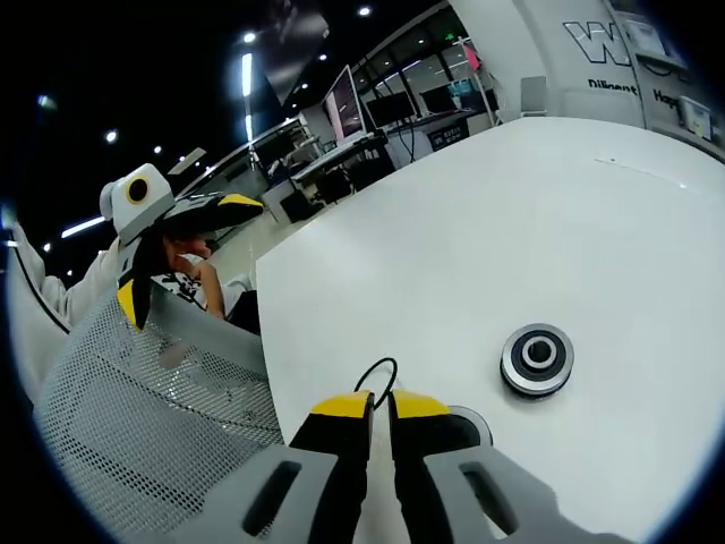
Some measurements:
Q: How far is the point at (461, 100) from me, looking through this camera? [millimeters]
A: 1954 millimeters.
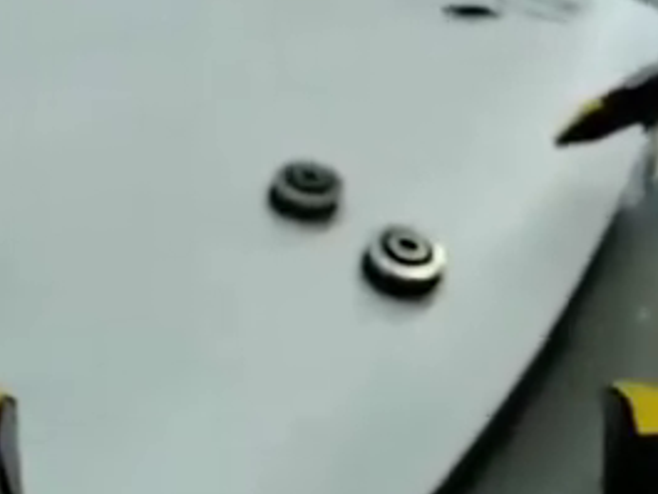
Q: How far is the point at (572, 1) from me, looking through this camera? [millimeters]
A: 1091 millimeters.
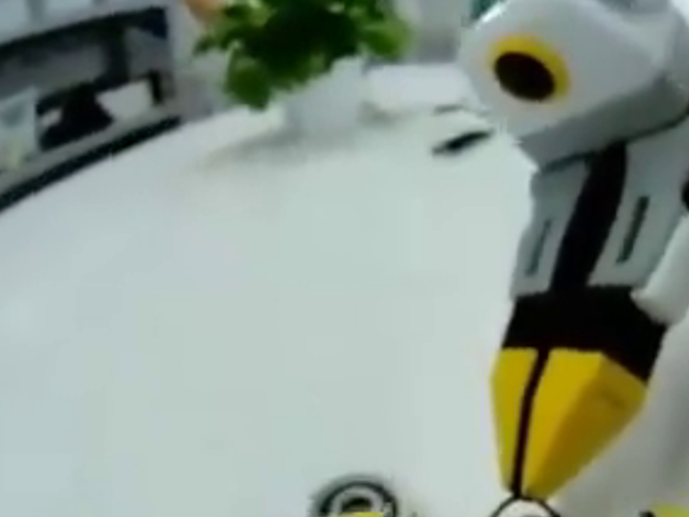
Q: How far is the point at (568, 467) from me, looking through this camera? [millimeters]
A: 130 millimeters.
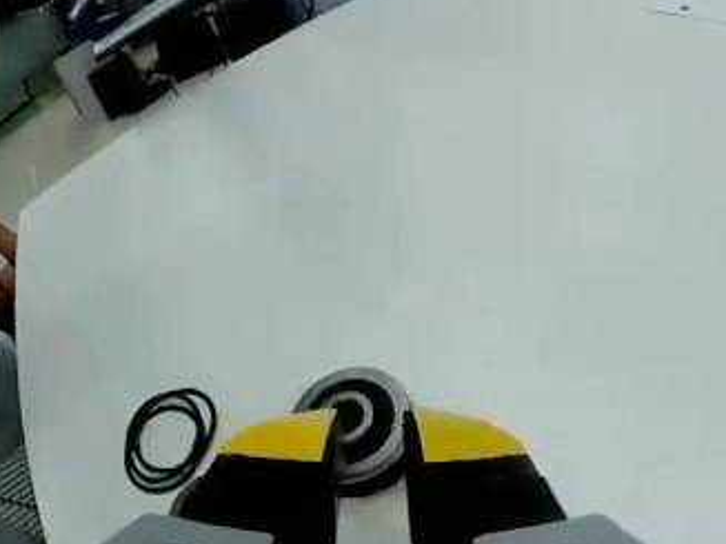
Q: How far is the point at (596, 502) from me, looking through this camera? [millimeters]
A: 118 millimeters.
